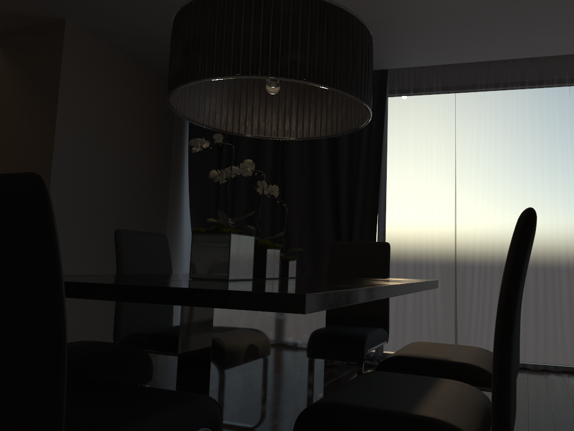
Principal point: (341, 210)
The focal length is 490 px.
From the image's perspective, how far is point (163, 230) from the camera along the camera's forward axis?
181 inches

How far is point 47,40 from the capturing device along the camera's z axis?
3.56 meters

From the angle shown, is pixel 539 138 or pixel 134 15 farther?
pixel 539 138

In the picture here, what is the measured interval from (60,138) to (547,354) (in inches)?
162

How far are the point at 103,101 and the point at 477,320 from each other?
140 inches

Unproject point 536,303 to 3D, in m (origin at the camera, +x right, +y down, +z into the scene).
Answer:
(1.62, 0.77, 4.10)

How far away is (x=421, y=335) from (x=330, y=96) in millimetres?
3057

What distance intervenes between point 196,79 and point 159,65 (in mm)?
3009

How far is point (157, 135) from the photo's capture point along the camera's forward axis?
14.8ft

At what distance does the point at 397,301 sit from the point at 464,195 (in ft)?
3.71

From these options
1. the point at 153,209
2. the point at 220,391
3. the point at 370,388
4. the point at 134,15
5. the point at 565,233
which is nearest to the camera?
the point at 370,388

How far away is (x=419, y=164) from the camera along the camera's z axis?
4527mm

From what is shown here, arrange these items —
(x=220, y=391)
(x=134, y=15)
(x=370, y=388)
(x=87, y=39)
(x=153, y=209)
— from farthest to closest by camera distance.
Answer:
(x=153, y=209), (x=87, y=39), (x=134, y=15), (x=220, y=391), (x=370, y=388)

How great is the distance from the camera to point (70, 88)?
3557 mm

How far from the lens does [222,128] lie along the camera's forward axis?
2246 mm

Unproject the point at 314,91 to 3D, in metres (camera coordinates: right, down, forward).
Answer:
(-0.09, -0.42, 1.73)

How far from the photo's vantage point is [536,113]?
429 cm

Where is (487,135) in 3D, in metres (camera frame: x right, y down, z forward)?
(1.31, -0.67, 4.41)

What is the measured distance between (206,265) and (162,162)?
3298mm

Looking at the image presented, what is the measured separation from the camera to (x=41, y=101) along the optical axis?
11.5 ft

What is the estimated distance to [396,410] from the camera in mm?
1144

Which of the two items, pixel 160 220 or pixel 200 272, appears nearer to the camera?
pixel 200 272

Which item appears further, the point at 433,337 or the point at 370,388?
the point at 433,337
